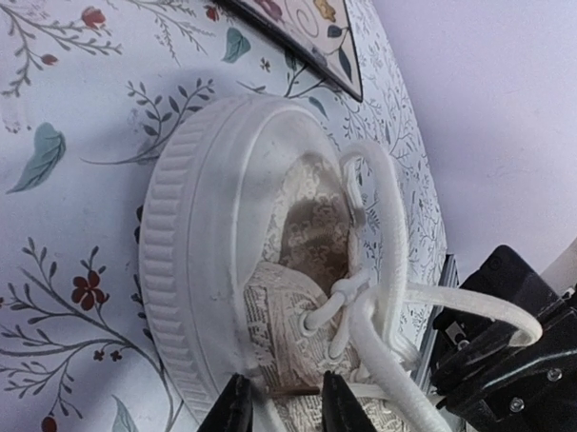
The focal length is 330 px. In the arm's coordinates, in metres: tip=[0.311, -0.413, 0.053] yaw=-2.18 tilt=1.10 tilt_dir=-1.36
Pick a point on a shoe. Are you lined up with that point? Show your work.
Shoe: pixel (258, 290)
Spot straight below the gripper: (287, 388)
Gap right in the image ≈ -0.012 m
Gap up in the image ≈ 0.032 m
Image right, in the arm's axes = (cos(yaw), sin(yaw)) = (cos(-2.18), sin(-2.18)) = (-0.572, -0.820)
Image up, in the arm's axes = (-sin(yaw), cos(yaw)) = (0.820, -0.572)
Move = gap right · image right + gap up · image up = -0.012 · (-0.572, -0.820) + 0.032 · (0.820, -0.572) = (0.033, -0.008) m
Goal = tip + move = (0.311, -0.413) + (0.033, -0.008) = (0.344, -0.421) m
Length of the move = √(0.033² + (-0.008)²) = 0.034 m
Lined up (within 0.02 m)? 0.034 ≥ 0.02, so no
